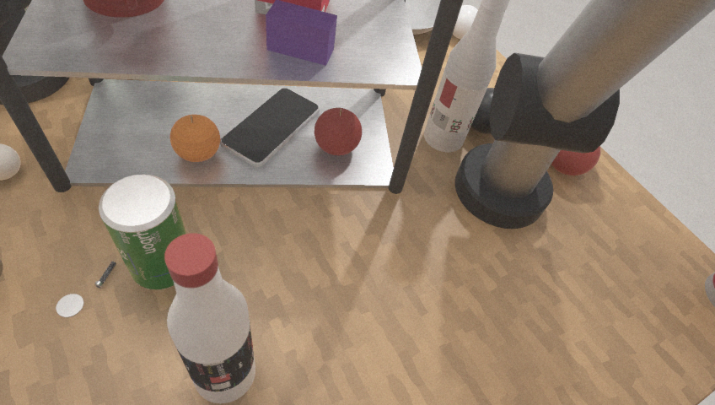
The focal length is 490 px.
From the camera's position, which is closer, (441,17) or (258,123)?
(441,17)

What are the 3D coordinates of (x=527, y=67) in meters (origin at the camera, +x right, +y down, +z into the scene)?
(0.174, -0.138, 0.500)

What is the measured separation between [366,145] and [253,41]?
224 millimetres

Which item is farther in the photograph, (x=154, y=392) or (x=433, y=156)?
(x=433, y=156)

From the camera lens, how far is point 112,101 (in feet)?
2.210

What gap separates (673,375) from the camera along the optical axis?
0.544 meters

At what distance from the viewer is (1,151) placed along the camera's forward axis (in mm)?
561

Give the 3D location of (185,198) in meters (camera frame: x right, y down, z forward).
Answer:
(-0.211, -0.005, 0.602)

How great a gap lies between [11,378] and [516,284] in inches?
21.08

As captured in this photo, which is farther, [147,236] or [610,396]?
[610,396]

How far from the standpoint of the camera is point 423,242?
607 millimetres

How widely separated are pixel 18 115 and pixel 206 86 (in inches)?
10.62

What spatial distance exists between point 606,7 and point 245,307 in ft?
1.194

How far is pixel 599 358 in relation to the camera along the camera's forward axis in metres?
0.545

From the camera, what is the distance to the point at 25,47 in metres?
0.473

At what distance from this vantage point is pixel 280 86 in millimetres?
734

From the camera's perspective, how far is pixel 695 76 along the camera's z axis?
2.006 meters
